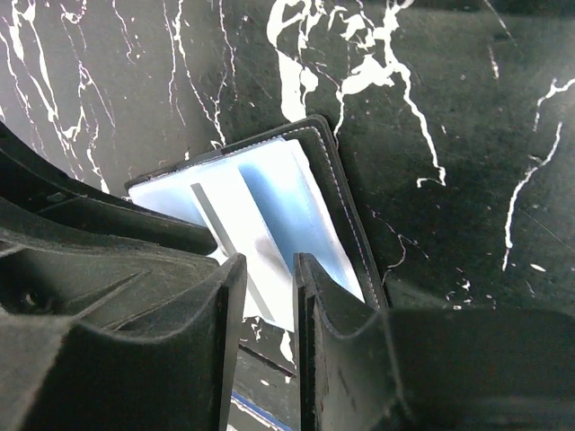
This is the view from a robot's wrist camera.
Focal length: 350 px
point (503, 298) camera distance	0.134 m
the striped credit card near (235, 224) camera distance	0.181 m
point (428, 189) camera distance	0.131 m
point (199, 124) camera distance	0.179 m
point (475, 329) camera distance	0.034 m
